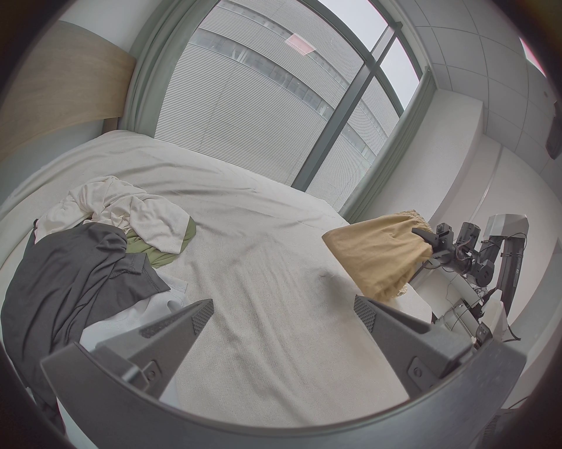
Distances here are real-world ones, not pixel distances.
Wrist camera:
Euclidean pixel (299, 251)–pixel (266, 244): 12.7 cm
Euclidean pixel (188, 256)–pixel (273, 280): 20.0 cm
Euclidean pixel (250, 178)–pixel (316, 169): 75.2 cm
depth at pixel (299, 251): 51.0 cm
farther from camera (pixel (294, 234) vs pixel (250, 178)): pixel (250, 178)
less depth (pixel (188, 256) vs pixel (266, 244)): pixel (188, 256)
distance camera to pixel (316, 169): 141.4 cm
